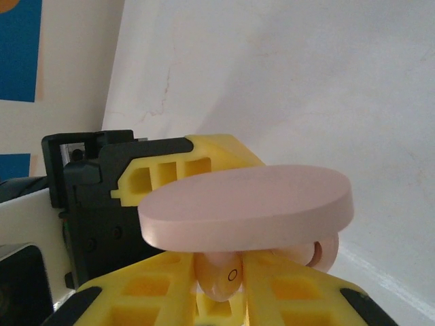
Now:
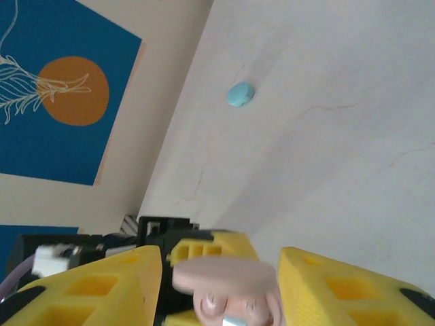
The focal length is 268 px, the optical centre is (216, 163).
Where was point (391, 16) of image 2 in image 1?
out of view
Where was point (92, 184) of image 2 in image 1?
[32, 100]
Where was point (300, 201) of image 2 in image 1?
[299, 109]
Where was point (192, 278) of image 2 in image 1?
moved
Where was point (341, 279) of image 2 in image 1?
on the gripper
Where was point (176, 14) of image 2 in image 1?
out of view
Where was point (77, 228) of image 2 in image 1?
[28, 155]
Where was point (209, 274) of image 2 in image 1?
moved
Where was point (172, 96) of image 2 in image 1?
out of view
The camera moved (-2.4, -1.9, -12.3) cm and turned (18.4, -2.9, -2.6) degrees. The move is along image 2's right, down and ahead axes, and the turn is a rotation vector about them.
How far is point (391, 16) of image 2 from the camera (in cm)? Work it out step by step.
Match in image 1: out of view, so can't triangulate
Depth ≈ 40.0 cm
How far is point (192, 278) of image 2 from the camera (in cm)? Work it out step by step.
Match in image 1: it moved, so can't triangulate
Depth ≈ 14.1 cm
